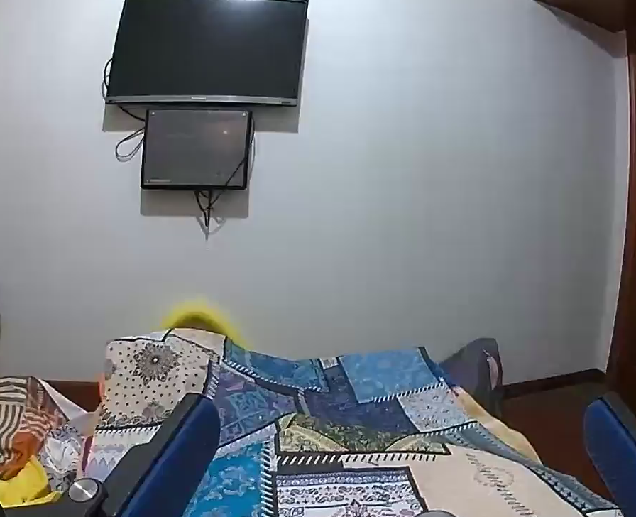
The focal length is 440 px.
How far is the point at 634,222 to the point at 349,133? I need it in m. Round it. 1.53 m
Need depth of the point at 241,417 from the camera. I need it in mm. 665 mm
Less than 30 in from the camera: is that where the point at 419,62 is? no
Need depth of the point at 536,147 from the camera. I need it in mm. 1811 mm
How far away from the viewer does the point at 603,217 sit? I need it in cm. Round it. 194 cm
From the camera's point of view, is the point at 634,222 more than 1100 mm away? yes
